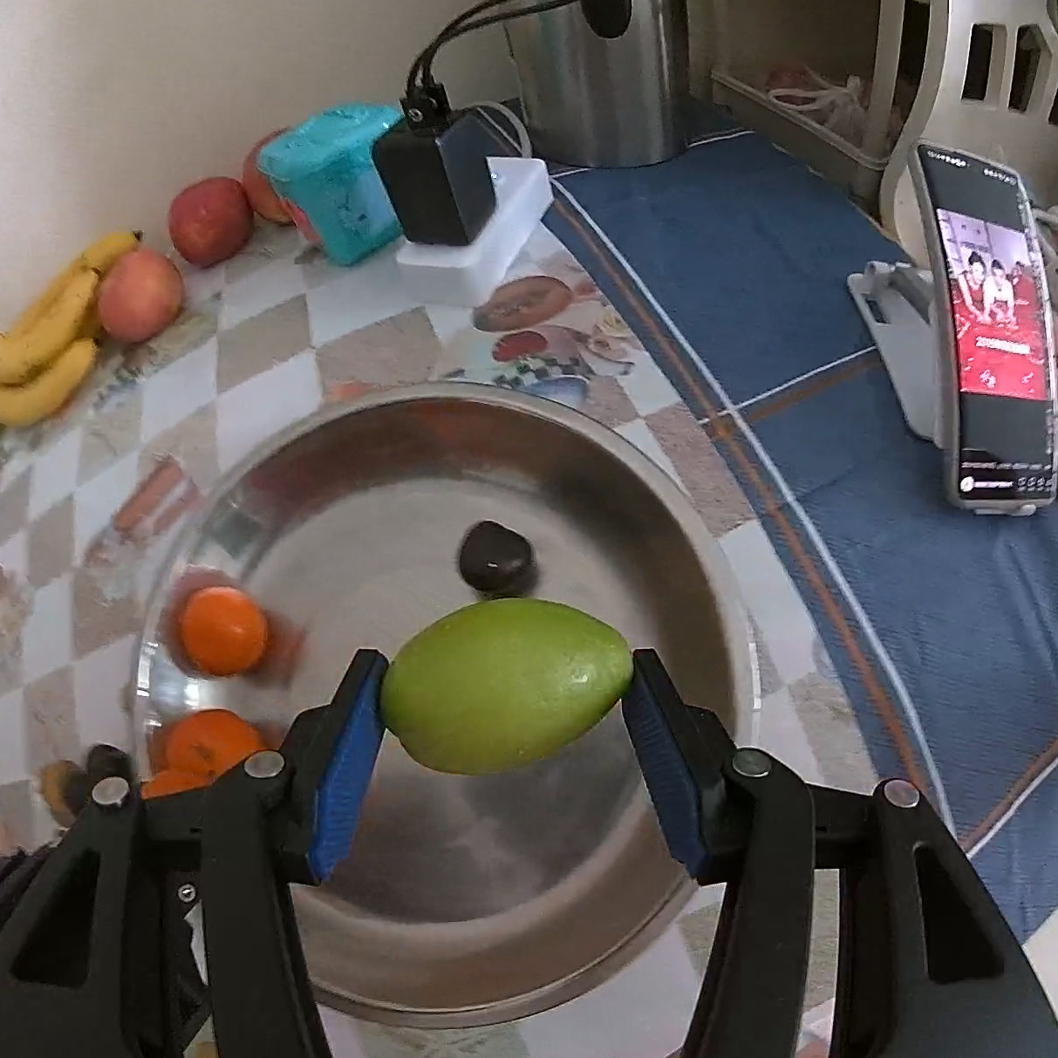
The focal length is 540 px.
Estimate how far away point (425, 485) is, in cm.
22.2
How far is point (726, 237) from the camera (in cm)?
26.0
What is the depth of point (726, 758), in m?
0.077
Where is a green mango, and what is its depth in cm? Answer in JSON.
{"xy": [506, 698], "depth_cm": 10.2}
